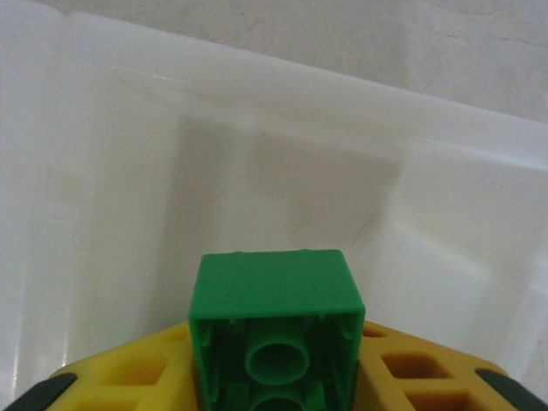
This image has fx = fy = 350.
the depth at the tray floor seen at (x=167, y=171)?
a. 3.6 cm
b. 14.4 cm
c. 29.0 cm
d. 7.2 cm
b
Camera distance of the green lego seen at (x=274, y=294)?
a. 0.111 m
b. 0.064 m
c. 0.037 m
b
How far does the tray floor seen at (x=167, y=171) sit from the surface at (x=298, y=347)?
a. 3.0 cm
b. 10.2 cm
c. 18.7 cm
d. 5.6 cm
b
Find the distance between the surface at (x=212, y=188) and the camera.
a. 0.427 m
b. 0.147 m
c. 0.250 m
b
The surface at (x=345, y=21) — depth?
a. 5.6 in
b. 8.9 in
a
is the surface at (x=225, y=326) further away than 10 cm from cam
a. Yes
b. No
b
